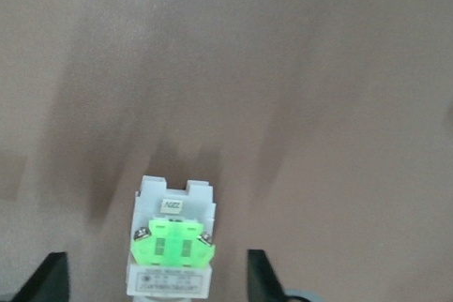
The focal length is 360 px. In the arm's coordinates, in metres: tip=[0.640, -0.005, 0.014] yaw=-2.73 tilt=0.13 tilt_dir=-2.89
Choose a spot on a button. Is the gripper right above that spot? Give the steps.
Button: pixel (157, 285)
Spot straight below the gripper: (159, 263)
Error right in the picture ≈ -0.002 m
Error up in the picture ≈ -0.007 m
Picture right, in the arm's axes = (cos(yaw), sin(yaw)) = (cos(-2.73), sin(-2.73)) = (-0.916, -0.400)
Picture up, in the arm's axes = (-sin(yaw), cos(yaw)) = (0.400, -0.916)
Move = error right × picture right + error up × picture up = -0.002 × (-0.916, -0.400) + (-0.007) × (0.400, -0.916) = (-0.001, 0.007) m
New position = tip + move = (0.640, -0.005) + (-0.001, 0.007) = (0.639, 0.002) m
Length of the move = √((-0.001)² + 0.007²) = 0.007 m
Lined up (within 0.02 m)? 0.007 < 0.02, so yes
